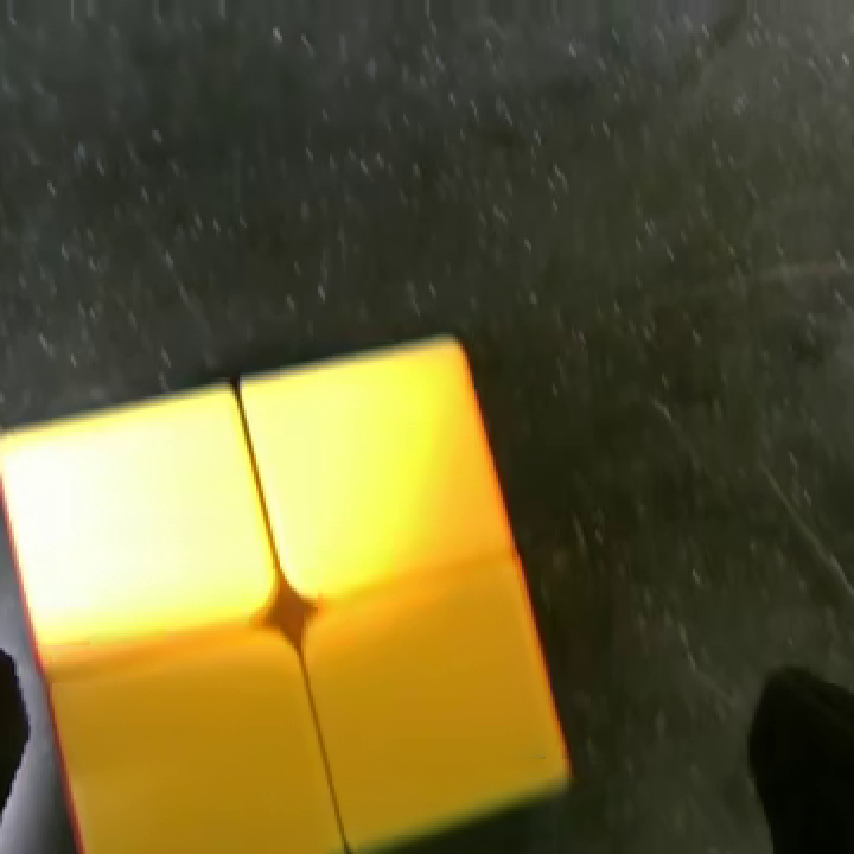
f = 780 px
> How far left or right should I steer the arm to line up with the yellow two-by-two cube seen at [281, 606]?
1cm to the left to line up with the yellow two-by-two cube seen at [281, 606].
